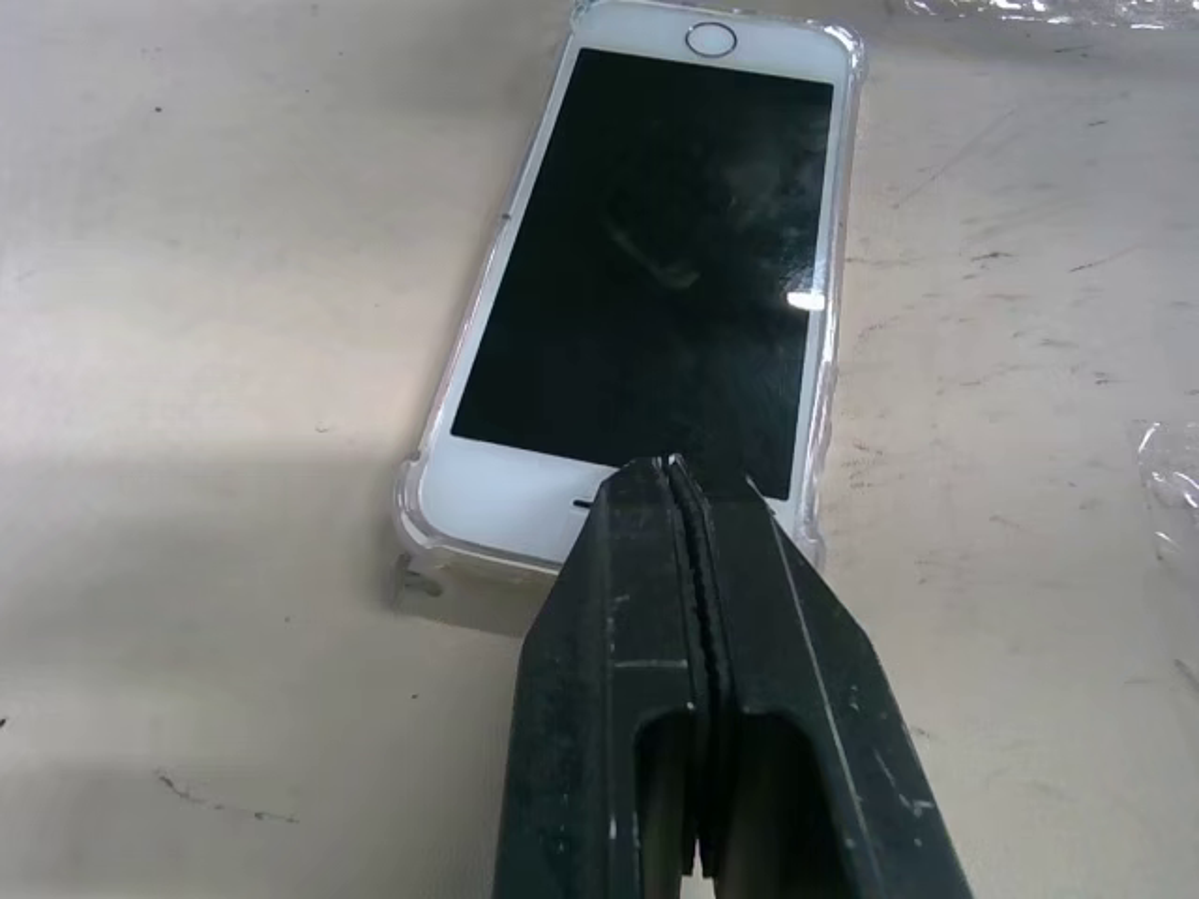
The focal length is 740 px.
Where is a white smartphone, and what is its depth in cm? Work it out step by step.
Position in the image: (651, 317)
Edge pixels: (483, 270), (834, 315)
Apparent span = sqrt((834 - 483)^2 + (315 - 270)^2) = 354 px
Physical span ≈ 5.8 cm
Depth = focal length * physical span / apparent span = 740 * 5.8 / 354 = 12.1 cm
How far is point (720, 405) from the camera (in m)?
0.111
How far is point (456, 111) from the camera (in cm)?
14.1
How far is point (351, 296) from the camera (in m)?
0.125
